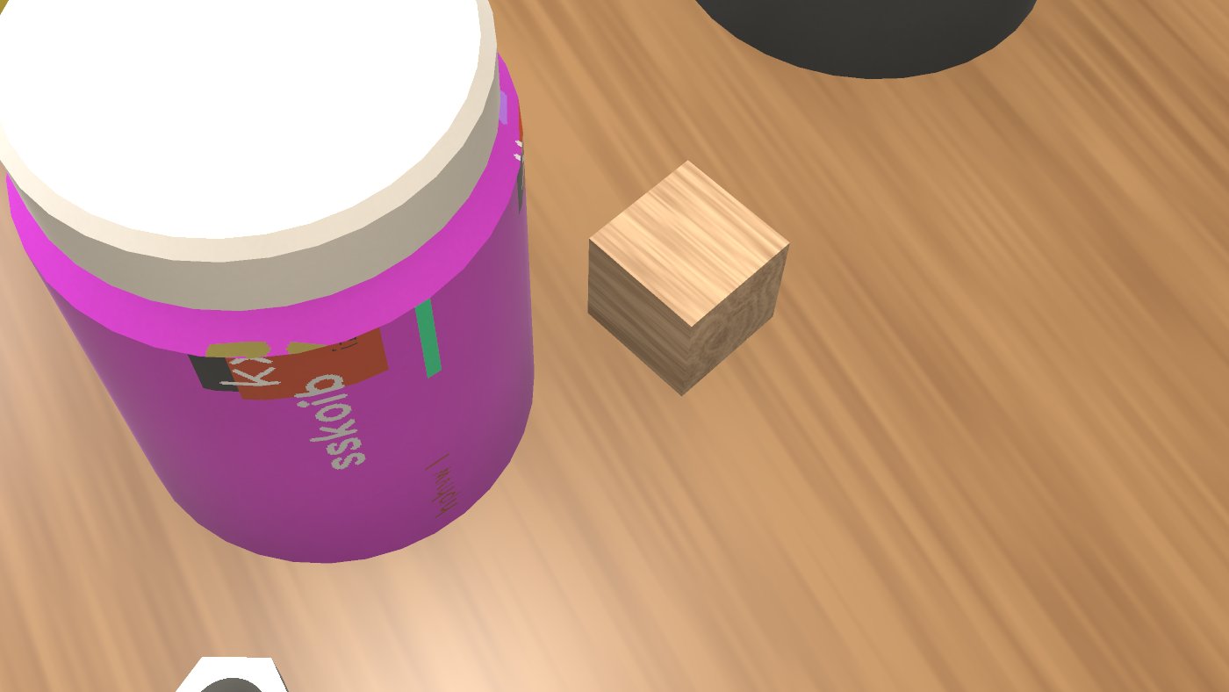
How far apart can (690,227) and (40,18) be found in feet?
0.381

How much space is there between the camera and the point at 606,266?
259mm

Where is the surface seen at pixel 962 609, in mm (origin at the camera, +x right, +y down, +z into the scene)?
(61, 46, 250)

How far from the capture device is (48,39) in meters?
0.184

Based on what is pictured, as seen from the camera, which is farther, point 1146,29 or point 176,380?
point 1146,29

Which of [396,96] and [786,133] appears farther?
[786,133]

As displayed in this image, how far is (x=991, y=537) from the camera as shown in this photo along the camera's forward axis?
257 mm

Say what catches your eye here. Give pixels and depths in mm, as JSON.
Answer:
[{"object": "jar", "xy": [284, 250], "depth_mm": 171}]

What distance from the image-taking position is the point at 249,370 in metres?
0.187

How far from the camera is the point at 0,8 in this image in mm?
266

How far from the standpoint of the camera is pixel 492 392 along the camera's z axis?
22.8 cm

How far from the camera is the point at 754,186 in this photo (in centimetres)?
29.5

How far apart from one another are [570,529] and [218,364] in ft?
0.288

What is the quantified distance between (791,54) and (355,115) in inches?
5.98

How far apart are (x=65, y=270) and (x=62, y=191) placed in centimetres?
1.8

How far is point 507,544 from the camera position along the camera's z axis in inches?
10.01

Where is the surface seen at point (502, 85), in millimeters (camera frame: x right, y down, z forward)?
(-16, -37, 206)

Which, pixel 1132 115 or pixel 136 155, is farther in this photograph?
pixel 1132 115
